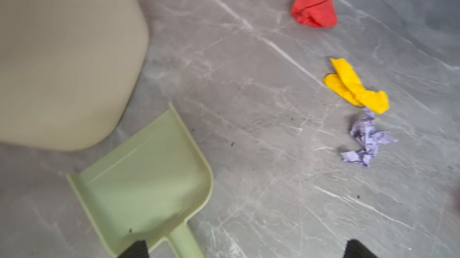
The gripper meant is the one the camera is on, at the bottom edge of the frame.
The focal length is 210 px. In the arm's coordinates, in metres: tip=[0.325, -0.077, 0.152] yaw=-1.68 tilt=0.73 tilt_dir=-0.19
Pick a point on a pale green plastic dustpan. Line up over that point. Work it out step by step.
Pale green plastic dustpan: pixel (145, 188)
Spot straight below the gripper: (236, 219)
Gap right in the picture ≈ -0.101 m
Gap up in the picture ≈ 0.032 m
Picture right, in the arm's axes = (cos(yaw), sin(yaw)) = (cos(-1.68), sin(-1.68)) = (-0.109, -0.994)
Picture up, in the arm's axes = (-sin(yaw), cos(yaw)) = (0.994, -0.109)
Move = gap right * picture right + gap up * picture up = -0.101 * (-0.109, -0.994) + 0.032 * (0.994, -0.109) = (0.043, 0.097) m
Goal = tip + move = (0.325, -0.077) + (0.043, 0.097) = (0.368, 0.020) m
Length of the move = sqrt(0.043^2 + 0.097^2) = 0.106 m
Lined up already (within 0.02 m)? 0.106 >= 0.02, so no
